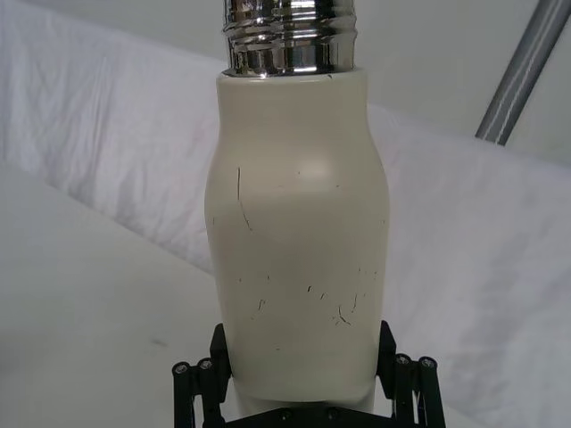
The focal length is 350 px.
Operator: Tell me how far into the scene the spot at (x=475, y=267) sits, measured from the camera.
Robot: ~45.3 cm
Operator: Where in the image can you see the thermos? If something is missing from the image, reply 'missing'.
Robot: (x=296, y=240)
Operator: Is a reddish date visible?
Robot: no
